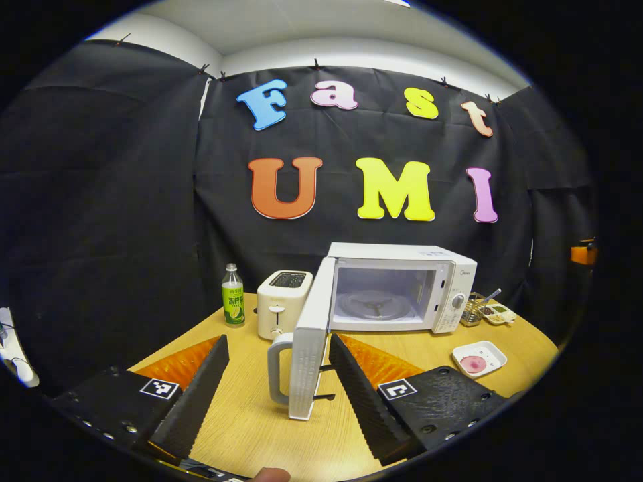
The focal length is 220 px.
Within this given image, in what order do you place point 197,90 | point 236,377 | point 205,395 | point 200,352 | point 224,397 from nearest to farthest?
point 205,395, point 200,352, point 224,397, point 236,377, point 197,90

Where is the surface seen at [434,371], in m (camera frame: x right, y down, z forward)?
(0.060, 0.071, 0.076)

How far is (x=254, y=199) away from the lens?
0.805 metres

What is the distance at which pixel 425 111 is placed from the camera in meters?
0.765

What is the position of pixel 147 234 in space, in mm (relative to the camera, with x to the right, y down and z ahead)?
(-622, -29, 583)

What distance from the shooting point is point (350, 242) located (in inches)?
32.15

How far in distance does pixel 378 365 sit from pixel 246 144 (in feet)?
3.119

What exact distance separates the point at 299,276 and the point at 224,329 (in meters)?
0.270

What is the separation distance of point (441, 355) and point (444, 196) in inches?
27.04

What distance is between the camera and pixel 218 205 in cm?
80.1

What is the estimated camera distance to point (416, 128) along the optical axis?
77.5 cm

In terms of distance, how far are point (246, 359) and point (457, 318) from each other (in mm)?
545

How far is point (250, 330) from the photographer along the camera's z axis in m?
0.504

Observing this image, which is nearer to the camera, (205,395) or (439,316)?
(205,395)

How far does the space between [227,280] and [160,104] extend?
870 millimetres

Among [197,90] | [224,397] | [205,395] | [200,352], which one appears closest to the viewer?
[205,395]

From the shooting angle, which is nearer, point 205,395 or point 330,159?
point 205,395

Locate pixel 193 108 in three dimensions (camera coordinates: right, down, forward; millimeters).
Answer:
(-557, -724, 683)

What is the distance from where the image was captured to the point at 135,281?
0.535m

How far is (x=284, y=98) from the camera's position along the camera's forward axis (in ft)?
2.547

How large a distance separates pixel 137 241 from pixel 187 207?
27.7 centimetres

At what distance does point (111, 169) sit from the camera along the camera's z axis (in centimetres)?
41.0

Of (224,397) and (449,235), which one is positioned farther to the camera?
(449,235)
